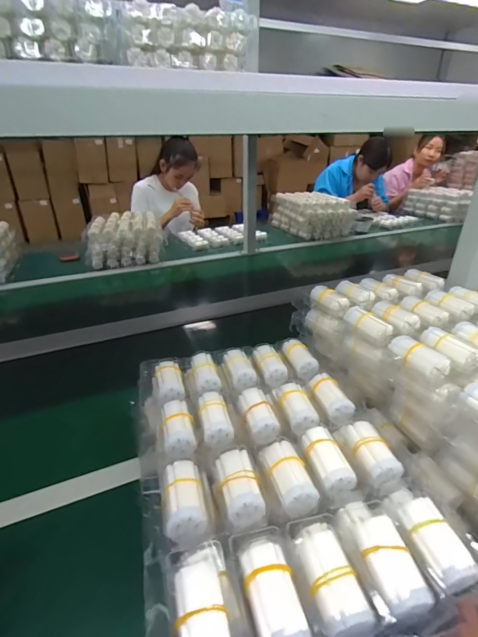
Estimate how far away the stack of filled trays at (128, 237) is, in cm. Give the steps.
Opposite edges: (82, 239), (164, 239)
Real span ≈ 30.5 cm
Apparent span = 164 − 82 = 82 px
Focal length ≈ 350 px
Depth = focal length × real span ÷ apparent span = 350 × 30.5 ÷ 82 = 130.2 cm
